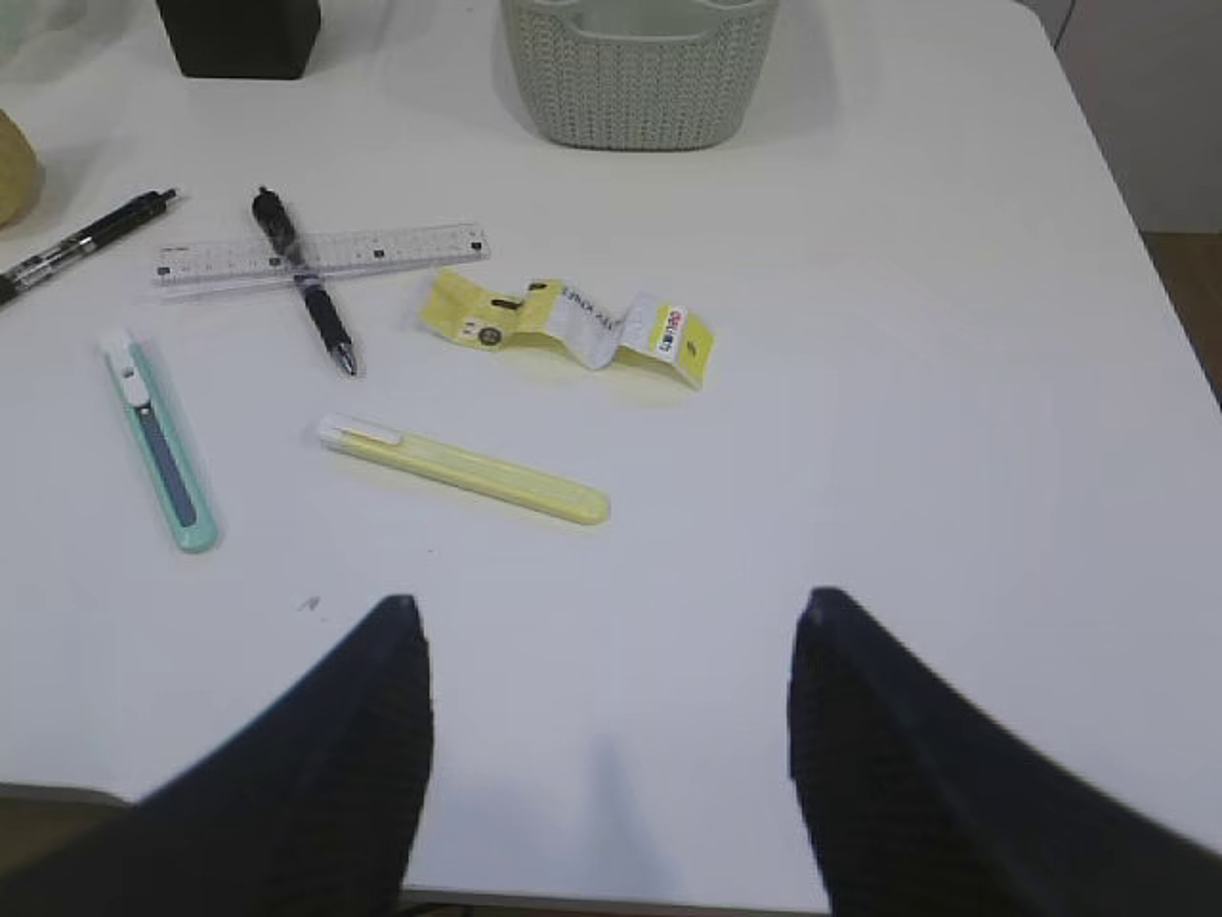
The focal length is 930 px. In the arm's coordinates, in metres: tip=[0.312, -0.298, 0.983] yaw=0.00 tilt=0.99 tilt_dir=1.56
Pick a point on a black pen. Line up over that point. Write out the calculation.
Black pen: pixel (270, 211)
Going straight down, the gripper lands at: (585, 862)
Gap right in the image: about -0.163 m
Gap up in the image: about 0.315 m
Image right, in the arm's axes = (cos(yaw), sin(yaw)) = (cos(0.00), sin(0.00)) = (1.000, 0.000)
Image up, in the arm's axes = (-sin(yaw), cos(yaw)) = (0.000, 1.000)
Move = gap right * image right + gap up * image up = -0.163 * (1.000, 0.000) + 0.315 * (0.000, 1.000) = (-0.163, 0.315) m
Goal = tip + move = (0.312, -0.298) + (-0.163, 0.315) = (0.149, 0.017) m
Distance to move = sqrt((-0.163)^2 + 0.315^2) = 0.355 m
Lined up before the move (within 0.02 m)? 0.355 >= 0.02, so no
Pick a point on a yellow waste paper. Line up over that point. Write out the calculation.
Yellow waste paper: pixel (472, 316)
Going straight down, the gripper lands at: (585, 862)
Gap right in the image: about -0.055 m
Gap up in the image: about 0.246 m
Image right, in the arm's axes = (cos(yaw), sin(yaw)) = (cos(0.00), sin(0.00)) = (1.000, 0.000)
Image up, in the arm's axes = (-sin(yaw), cos(yaw)) = (0.000, 1.000)
Move = gap right * image right + gap up * image up = -0.055 * (1.000, 0.000) + 0.246 * (0.000, 1.000) = (-0.055, 0.246) m
Goal = tip + move = (0.312, -0.298) + (-0.055, 0.246) = (0.257, -0.052) m
Distance to move = sqrt((-0.055)^2 + 0.246^2) = 0.252 m
Lined up before the move (within 0.02 m)? 0.252 >= 0.02, so no
